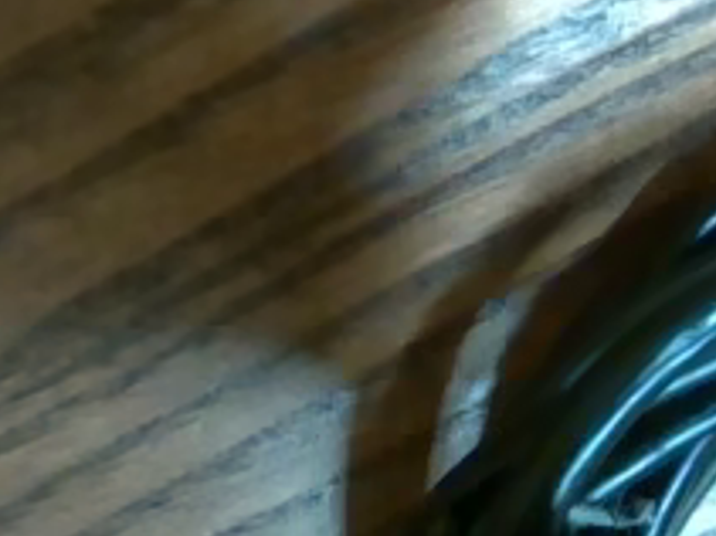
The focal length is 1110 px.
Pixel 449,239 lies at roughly 103 millimeters from the camera.
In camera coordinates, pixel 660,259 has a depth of 101 millimeters.
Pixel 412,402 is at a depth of 110 millimeters.
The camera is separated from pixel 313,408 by 110 millimeters.
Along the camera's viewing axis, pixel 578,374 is 93 millimeters out.
